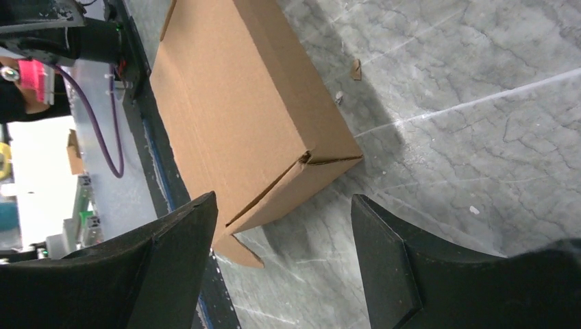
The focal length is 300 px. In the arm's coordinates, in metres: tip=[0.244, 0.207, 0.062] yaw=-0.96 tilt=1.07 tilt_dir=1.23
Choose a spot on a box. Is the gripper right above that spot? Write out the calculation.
Box: at (263, 143)
Going straight down, the gripper lands at: (350, 188)
Gap right in the picture: about -0.022 m
Gap up in the picture: about 0.028 m
Picture right, in the arm's axes = (cos(yaw), sin(yaw)) = (cos(-0.96), sin(-0.96)) = (0.574, -0.819)
Picture up, in the arm's axes = (-sin(yaw), cos(yaw)) = (0.819, 0.574)
Move = gap right * picture right + gap up * picture up = -0.022 * (0.574, -0.819) + 0.028 * (0.819, 0.574) = (0.010, 0.034) m
Target = tip + move = (0.244, 0.207) + (0.010, 0.034) = (0.254, 0.241) m
Distance to move = sqrt(0.010^2 + 0.034^2) = 0.035 m
Lined up (within 0.02 m)? 0.035 >= 0.02, so no
